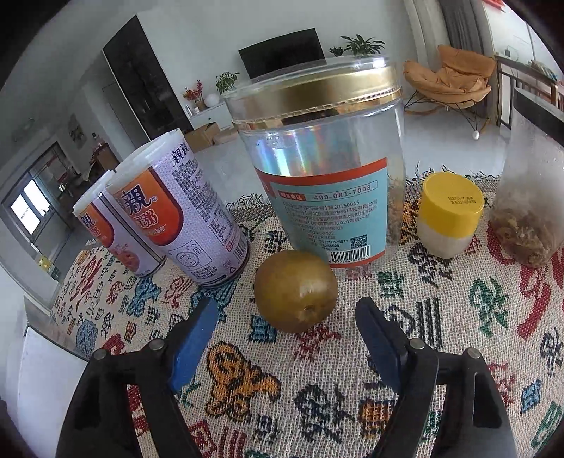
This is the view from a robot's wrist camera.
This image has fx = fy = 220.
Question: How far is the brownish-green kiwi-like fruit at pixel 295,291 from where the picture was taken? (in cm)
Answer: 10.4 centimetres

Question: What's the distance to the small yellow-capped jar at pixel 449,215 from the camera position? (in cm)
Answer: 9.9 centimetres

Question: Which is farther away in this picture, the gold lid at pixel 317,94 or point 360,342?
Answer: point 360,342

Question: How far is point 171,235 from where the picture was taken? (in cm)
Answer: 12.4 centimetres

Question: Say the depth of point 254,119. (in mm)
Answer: 76 millimetres

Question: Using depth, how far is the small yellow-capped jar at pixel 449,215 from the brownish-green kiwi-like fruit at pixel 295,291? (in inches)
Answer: 3.9 inches

